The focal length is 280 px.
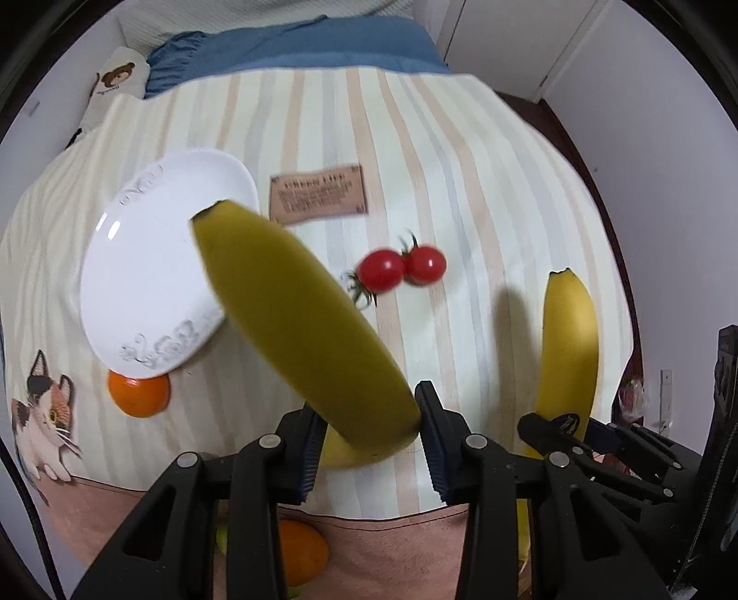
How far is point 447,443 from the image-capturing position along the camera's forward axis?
0.254ft

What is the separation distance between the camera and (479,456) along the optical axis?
0.220ft

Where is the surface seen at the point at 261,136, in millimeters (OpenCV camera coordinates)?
(-122, -198, 259)

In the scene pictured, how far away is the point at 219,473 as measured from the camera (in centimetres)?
6.2

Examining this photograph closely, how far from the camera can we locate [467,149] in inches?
10.58

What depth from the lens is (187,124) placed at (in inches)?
9.71

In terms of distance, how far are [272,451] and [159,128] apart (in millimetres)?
410

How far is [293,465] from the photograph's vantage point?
0.227 ft

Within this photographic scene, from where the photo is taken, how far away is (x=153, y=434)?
191 millimetres

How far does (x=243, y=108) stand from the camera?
26.3 cm

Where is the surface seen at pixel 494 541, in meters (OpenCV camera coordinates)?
(0.026, 0.047, 0.040)

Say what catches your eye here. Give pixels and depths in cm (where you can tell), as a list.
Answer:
- orange (138, 397)
- striped cloth (461, 152): 26.7 cm
- white plate (138, 259)

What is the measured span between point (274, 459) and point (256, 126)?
0.340 meters
